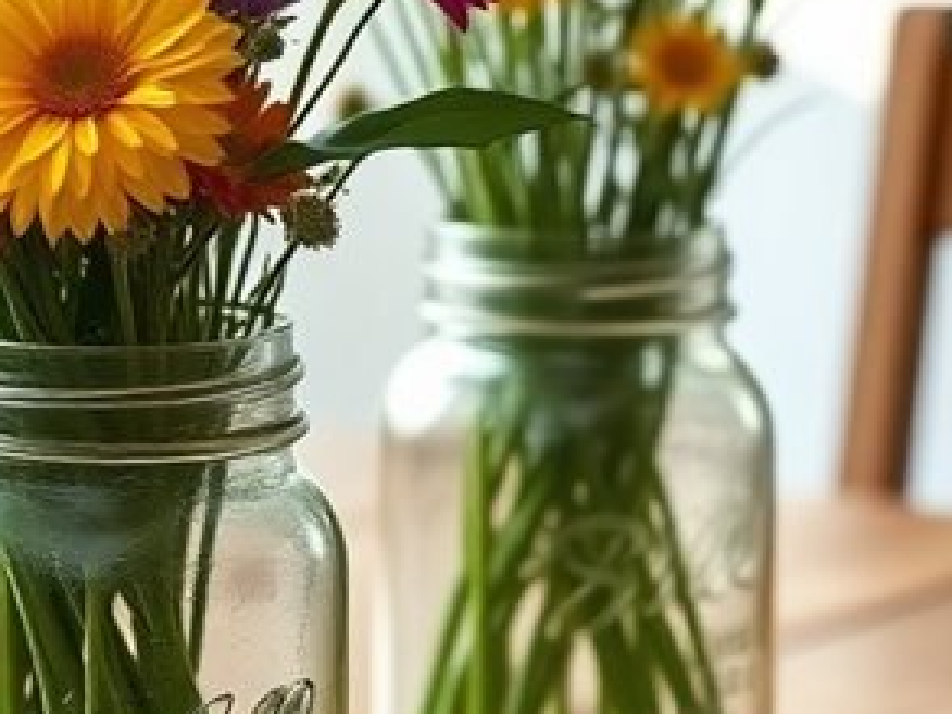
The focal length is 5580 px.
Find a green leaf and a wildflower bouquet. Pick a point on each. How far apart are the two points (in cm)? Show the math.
Green leaf: pixel (425, 128), depth: about 118.3 cm
Wildflower bouquet: pixel (21, 44), depth: about 113.3 cm
Gap across the image: about 8.7 cm
Depth gap = 118.3 - 113.3 = 5.0 cm
Distance = sqrt(gap across the image^2 + depth gap^2) = sqrt(8.7^2 + 5.0^2) = 10.0 cm
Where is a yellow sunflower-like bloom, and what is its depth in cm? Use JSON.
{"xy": [79, 86], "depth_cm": 113.4}
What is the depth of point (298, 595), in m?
1.21
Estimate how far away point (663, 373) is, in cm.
139.8
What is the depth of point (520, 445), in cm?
139.5
